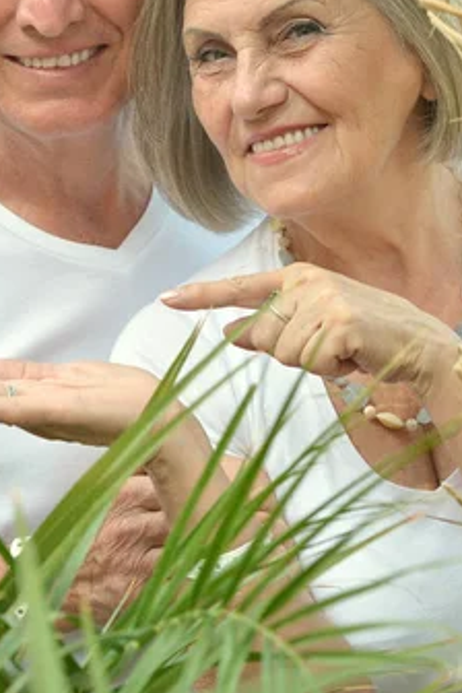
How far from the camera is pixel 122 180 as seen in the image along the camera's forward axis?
2.89 m

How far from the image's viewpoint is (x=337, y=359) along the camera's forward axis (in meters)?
2.02

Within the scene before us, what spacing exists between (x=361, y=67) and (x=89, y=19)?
467 mm

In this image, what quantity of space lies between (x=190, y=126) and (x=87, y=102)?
0.53ft

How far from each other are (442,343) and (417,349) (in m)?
0.04

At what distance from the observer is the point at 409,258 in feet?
8.36

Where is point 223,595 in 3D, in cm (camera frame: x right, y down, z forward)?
(-1, 18, 131)

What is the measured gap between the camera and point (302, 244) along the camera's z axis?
263cm

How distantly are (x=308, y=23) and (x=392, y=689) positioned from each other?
2.88 feet

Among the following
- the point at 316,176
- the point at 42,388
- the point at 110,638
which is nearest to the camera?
the point at 110,638

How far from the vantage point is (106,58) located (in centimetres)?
273

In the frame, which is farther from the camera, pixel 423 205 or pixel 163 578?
pixel 423 205

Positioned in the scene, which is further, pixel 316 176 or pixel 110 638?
pixel 316 176

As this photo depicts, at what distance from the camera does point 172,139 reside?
267 cm

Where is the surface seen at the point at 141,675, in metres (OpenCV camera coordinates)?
(-0.06, 0.22, 1.26)

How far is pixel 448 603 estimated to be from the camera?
7.55 feet

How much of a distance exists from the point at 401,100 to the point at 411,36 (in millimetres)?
88

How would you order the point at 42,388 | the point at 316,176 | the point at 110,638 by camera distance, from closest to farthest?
1. the point at 110,638
2. the point at 42,388
3. the point at 316,176

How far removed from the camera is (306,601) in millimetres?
2338

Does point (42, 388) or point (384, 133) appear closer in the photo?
point (42, 388)

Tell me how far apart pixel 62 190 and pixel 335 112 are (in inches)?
21.9

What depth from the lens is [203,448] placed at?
215cm

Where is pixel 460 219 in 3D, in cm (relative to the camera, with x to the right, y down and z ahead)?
(33, -18, 264)
